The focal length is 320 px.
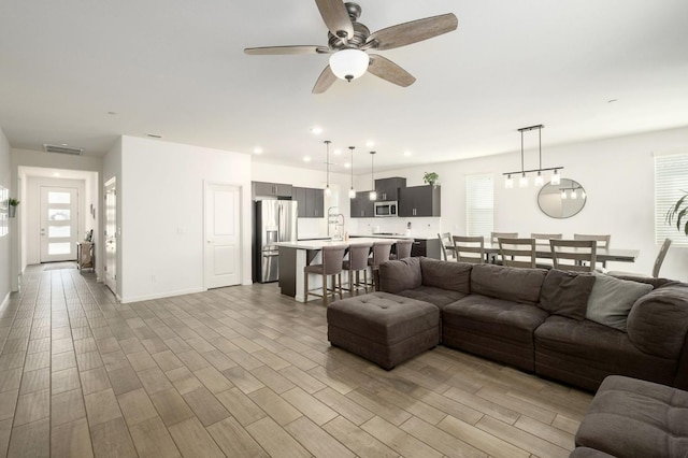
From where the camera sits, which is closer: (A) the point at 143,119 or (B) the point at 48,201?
(A) the point at 143,119

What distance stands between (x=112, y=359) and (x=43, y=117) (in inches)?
131

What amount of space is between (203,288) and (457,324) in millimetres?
4584

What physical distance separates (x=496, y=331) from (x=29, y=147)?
8.12 m

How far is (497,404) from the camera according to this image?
2.24 m

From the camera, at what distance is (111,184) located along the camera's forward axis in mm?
5910

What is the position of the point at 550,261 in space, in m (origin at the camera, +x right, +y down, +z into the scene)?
(3.10, 0.49, 4.75)

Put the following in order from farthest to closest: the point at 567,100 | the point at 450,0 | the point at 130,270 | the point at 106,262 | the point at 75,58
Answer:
the point at 106,262
the point at 130,270
the point at 567,100
the point at 75,58
the point at 450,0

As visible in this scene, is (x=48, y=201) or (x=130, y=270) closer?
(x=130, y=270)

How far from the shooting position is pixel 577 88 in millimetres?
3266

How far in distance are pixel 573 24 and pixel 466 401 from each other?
2.75m

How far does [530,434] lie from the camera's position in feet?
6.30

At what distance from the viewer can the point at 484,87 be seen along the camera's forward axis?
3.25 m

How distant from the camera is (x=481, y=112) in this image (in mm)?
3982

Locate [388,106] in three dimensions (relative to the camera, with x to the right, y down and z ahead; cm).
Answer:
(53, -146, 379)

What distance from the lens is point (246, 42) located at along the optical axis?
241 cm

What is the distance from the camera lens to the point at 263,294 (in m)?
5.61

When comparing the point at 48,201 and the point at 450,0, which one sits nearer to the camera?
the point at 450,0

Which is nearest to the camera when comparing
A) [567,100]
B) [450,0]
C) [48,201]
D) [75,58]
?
[450,0]

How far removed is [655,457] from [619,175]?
18.1 feet

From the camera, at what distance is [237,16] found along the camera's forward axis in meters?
2.10

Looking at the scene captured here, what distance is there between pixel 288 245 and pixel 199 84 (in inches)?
113

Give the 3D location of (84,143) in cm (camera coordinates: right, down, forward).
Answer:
(-451, -148, 552)
